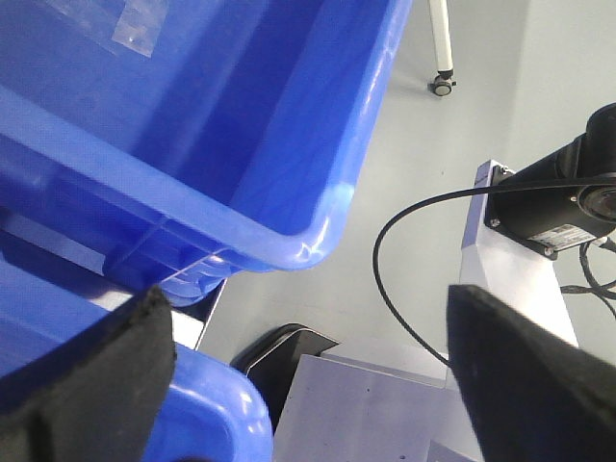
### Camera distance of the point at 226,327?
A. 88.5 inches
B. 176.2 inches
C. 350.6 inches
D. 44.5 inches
D. 44.5 inches

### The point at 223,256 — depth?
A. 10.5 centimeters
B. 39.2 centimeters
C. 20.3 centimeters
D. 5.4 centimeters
C. 20.3 centimeters

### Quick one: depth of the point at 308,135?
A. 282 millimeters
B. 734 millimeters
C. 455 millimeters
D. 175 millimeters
A. 282 millimeters

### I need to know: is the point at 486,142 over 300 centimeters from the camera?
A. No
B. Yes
A. No

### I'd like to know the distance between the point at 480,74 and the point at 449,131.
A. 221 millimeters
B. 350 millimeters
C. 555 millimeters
B. 350 millimeters

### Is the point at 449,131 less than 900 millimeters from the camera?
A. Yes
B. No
B. No

